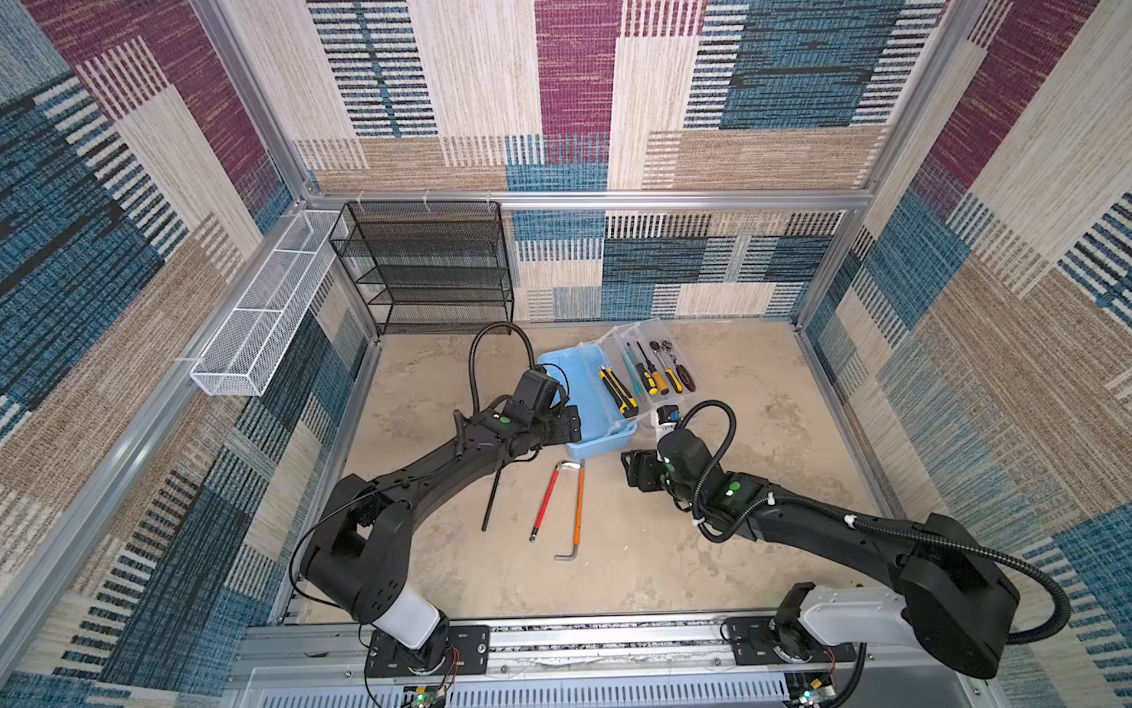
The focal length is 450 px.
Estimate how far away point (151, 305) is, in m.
0.608
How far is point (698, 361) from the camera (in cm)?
116.1
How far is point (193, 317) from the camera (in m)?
0.679
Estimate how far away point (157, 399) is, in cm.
59.9
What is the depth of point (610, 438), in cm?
93.7
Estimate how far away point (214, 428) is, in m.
0.716
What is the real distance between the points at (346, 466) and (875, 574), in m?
0.961
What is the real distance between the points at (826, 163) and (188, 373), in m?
1.199
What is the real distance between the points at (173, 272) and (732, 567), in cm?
103.0
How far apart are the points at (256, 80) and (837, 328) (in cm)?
132.0
